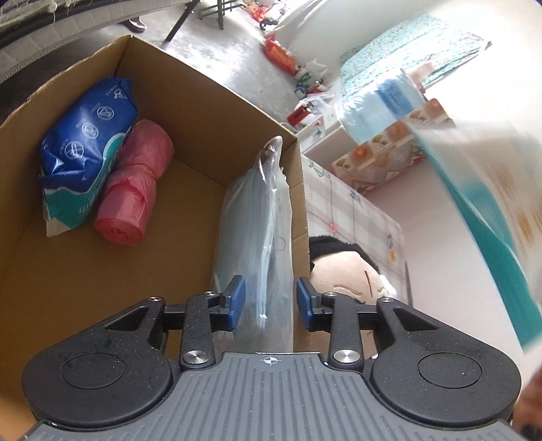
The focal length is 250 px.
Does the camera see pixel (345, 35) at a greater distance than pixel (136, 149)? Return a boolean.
true
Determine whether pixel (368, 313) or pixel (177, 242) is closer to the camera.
pixel (368, 313)
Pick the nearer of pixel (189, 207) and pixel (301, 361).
pixel (301, 361)
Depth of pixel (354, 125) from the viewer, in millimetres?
1064
